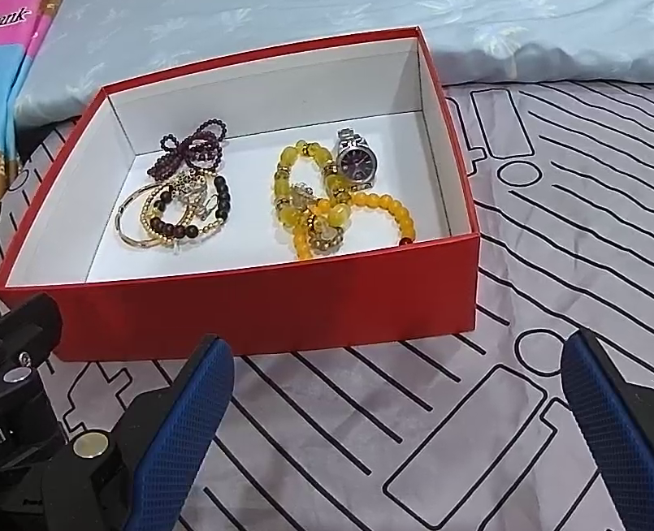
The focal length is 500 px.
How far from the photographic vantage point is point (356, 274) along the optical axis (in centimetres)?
18.8

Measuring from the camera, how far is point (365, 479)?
193 mm

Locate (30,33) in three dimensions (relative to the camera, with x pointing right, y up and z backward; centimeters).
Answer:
(-35.7, 25.2, -46.8)

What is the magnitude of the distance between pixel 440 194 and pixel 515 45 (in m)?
0.135

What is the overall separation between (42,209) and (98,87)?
17.8 centimetres

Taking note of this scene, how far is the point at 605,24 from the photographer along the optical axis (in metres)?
0.317

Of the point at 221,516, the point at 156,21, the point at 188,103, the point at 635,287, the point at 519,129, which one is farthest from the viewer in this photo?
the point at 156,21

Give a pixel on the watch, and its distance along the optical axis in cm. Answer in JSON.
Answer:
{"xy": [356, 161], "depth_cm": 28.7}

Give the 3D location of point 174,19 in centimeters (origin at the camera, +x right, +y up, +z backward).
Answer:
(-15.7, 23.4, -43.6)

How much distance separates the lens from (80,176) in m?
0.296

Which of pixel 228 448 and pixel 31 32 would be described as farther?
pixel 31 32

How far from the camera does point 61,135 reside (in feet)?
1.352

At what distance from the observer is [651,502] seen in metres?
0.058

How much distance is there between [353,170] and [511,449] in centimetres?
17.6

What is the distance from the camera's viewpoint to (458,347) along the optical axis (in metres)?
0.221

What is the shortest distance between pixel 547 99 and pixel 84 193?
324 millimetres

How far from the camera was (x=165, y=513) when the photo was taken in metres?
0.075

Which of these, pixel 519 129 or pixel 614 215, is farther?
pixel 519 129
